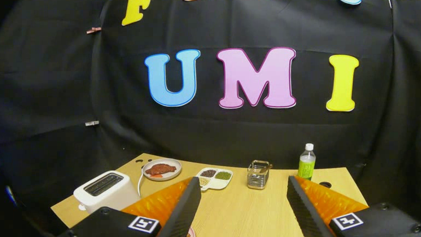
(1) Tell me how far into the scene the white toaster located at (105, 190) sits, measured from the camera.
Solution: Approx. 43.9 centimetres.
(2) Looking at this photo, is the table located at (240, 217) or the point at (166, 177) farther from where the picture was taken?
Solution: The point at (166, 177).
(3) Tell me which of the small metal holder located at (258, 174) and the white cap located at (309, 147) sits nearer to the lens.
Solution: The white cap.
